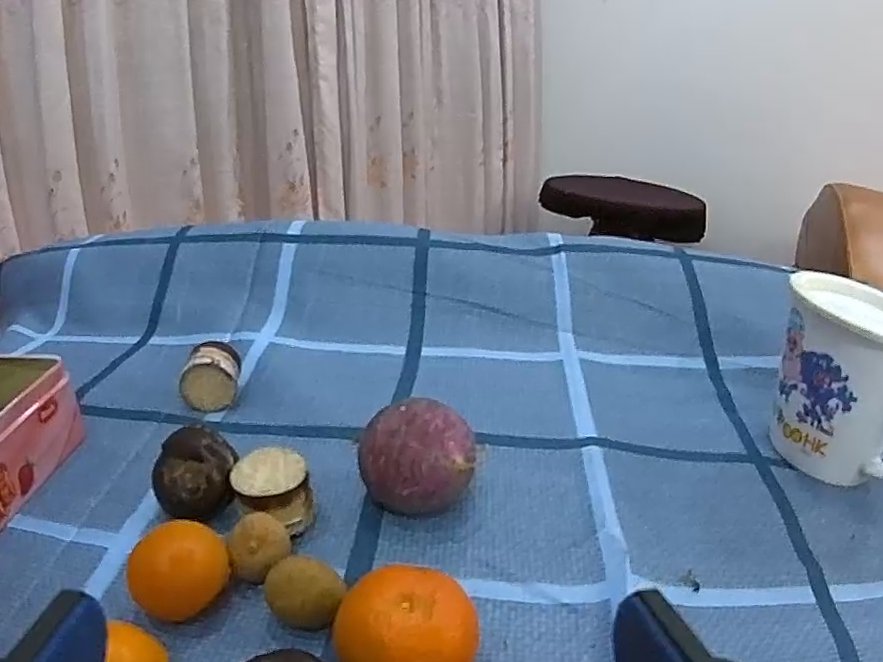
From the image, the width of the purple fruit is estimated at 49 mm.
distance from the white mug at x=855, y=349 to the pink tin at x=27, y=435 is roughly 420 mm
Between the purple fruit and the pink tin at x=27, y=435, the object deeper in the scene is the pink tin.
The distance between the camera and the white mug comes out to 226 mm.
